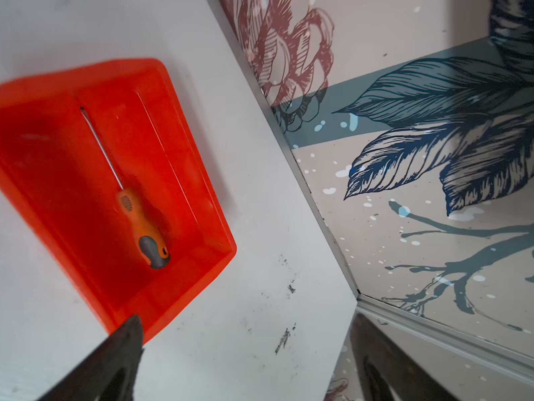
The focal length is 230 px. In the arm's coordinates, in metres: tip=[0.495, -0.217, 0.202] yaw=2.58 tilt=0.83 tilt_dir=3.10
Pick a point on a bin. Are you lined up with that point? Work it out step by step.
Bin: at (40, 80)
Going straight down, the gripper lands at: (117, 238)
Offset right in the image ≈ -0.051 m
Offset up in the image ≈ 0.113 m
Image right, in the arm's axes = (cos(yaw), sin(yaw)) = (cos(2.58), sin(2.58)) = (-0.846, 0.533)
Image up, in the arm's axes = (-sin(yaw), cos(yaw)) = (-0.533, -0.846)
Move = offset right · image right + offset up · image up = -0.051 · (-0.846, 0.533) + 0.113 · (-0.533, -0.846) = (-0.017, -0.123) m
New position = tip + move = (0.495, -0.217) + (-0.017, -0.123) = (0.478, -0.340) m
Length of the move = √((-0.017)² + (-0.123)²) = 0.124 m
Lined up (within 0.02 m)? 0.124 ≥ 0.02, so no
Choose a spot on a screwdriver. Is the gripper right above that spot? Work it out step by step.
Screwdriver: at (138, 215)
Going straight down, the gripper lands at: (117, 238)
Offset right in the image ≈ 0.017 m
Offset up in the image ≈ 0.020 m
Image right, in the arm's axes = (cos(yaw), sin(yaw)) = (cos(2.58), sin(2.58)) = (-0.846, 0.533)
Image up, in the arm's axes = (-sin(yaw), cos(yaw)) = (-0.533, -0.846)
Move = offset right · image right + offset up · image up = 0.017 · (-0.846, 0.533) + 0.020 · (-0.533, -0.846) = (-0.025, -0.008) m
New position = tip + move = (0.495, -0.217) + (-0.025, -0.008) = (0.470, -0.225) m
Length of the move = √((-0.025)² + (-0.008)²) = 0.026 m
Lined up (within 0.02 m)? 0.026 ≥ 0.02, so no
